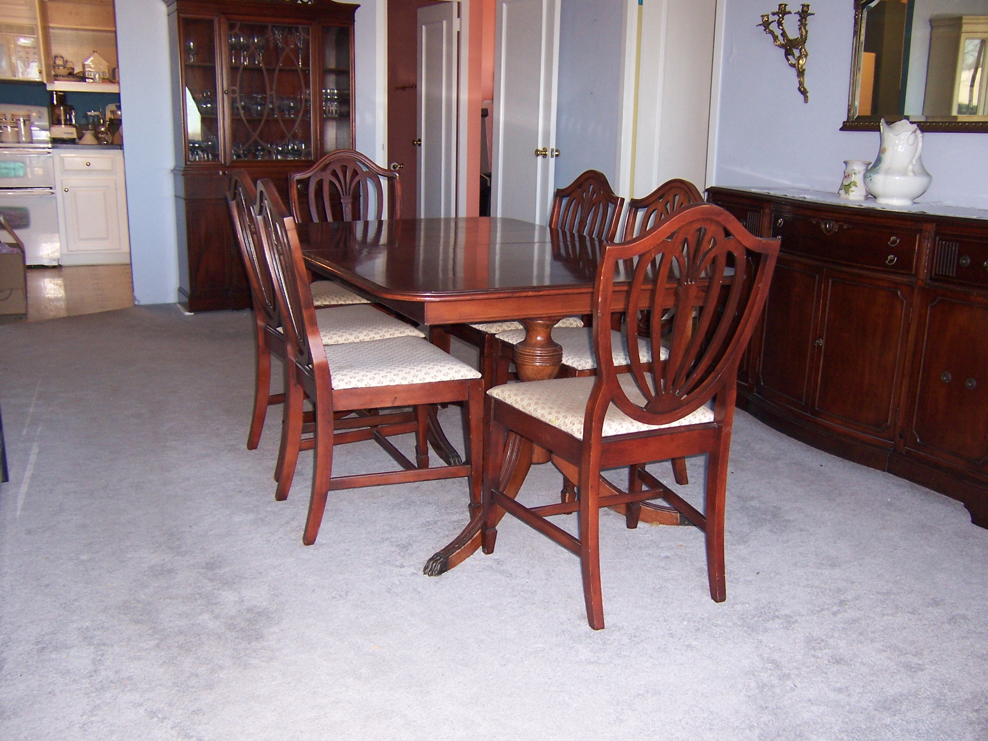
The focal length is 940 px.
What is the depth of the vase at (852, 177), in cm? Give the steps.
Edges: (857, 160), (851, 200)
Real size ≈ 15.0 cm
Size in pixels = sqrt((857 - 851)^2 + (200 - 160)^2) = 40 px
Distance = focal length * real size / size in pixels = 940 * 15.0 / 40 = 352.5 cm
